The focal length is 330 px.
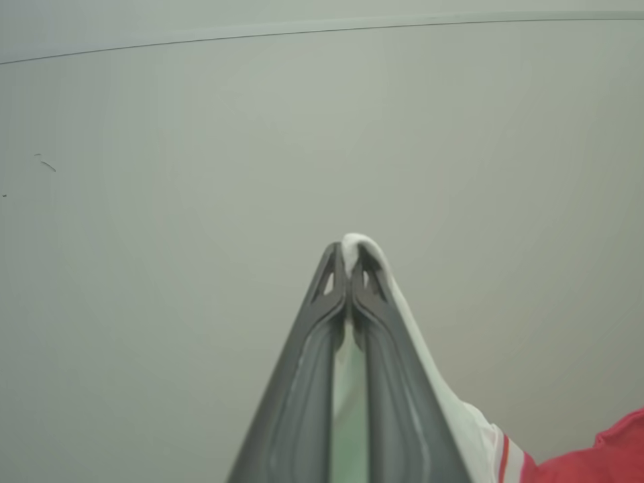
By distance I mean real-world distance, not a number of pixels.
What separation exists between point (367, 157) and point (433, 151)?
3.19 inches

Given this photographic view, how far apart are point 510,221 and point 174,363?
449 millimetres

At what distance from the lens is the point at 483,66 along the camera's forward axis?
41.2 cm

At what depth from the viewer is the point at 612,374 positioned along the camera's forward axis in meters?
0.429

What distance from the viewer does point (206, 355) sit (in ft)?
1.276

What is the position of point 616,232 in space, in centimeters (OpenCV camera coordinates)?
(42.6, -1.3, 44.4)

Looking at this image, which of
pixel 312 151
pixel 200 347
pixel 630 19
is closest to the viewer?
pixel 312 151

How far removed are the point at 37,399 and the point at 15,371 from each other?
4.5 centimetres

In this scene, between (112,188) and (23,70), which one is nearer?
(112,188)

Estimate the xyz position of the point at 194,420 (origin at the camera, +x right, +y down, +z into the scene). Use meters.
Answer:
(-0.148, 0.209, 0.386)

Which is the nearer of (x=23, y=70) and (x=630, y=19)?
(x=23, y=70)

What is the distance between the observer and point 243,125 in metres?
0.352

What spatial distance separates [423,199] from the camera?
38.1cm

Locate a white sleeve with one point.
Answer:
(422, 342)

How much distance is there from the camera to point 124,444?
1.244ft

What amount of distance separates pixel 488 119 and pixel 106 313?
19.88 inches

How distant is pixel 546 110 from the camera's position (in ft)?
1.406

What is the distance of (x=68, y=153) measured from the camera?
0.362m
